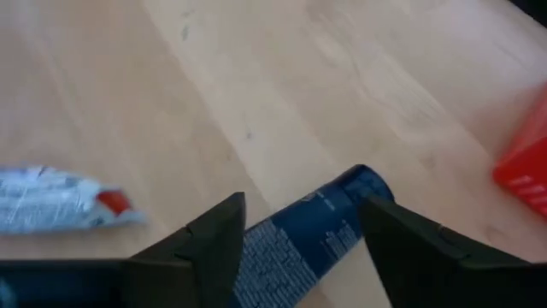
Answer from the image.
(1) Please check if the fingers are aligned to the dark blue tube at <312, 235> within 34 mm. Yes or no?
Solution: Yes
